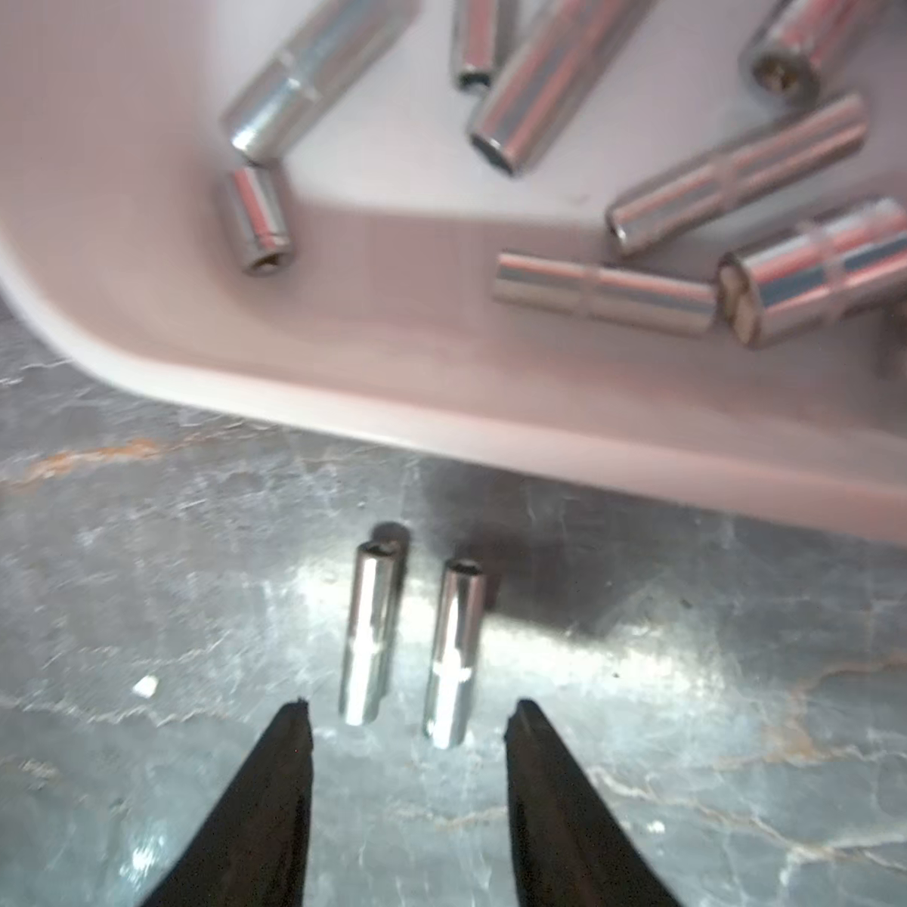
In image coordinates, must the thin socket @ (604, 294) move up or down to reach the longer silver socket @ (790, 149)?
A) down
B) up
B
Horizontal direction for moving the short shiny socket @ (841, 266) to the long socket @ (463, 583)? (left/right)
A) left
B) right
A
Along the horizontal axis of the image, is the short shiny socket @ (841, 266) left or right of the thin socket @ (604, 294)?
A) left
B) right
B
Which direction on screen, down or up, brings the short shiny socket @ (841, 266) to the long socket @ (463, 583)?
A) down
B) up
A
